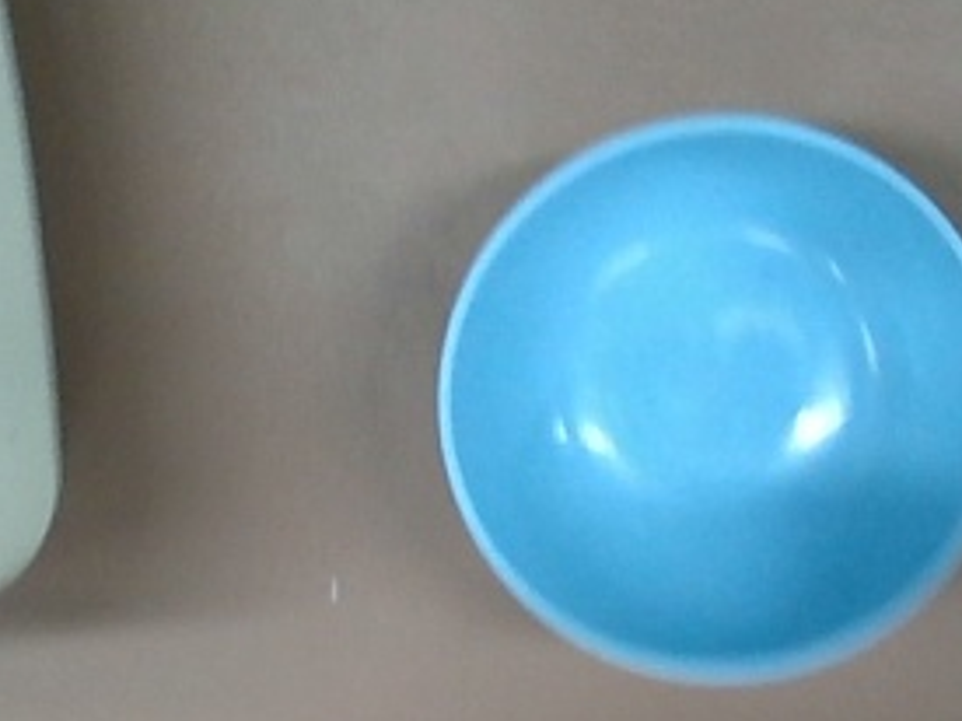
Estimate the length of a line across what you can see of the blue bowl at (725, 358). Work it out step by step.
Real size ≈ 13.3 cm
Edge pixels: (724, 117), (724, 680)
Apparent size = 680 − 117 = 563 px
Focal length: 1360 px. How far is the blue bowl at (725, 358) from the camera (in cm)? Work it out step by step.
Distance from the camera = focal length × real size / apparent size = 1360 × 13.3 / 563 = 32.1 cm
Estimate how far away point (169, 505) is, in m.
0.38
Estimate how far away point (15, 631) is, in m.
0.39
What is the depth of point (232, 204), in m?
0.36
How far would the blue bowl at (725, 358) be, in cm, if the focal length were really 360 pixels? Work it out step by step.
Distance from the camera = focal length × real size / apparent size = 360 × 13.3 / 563 = 8.5 cm
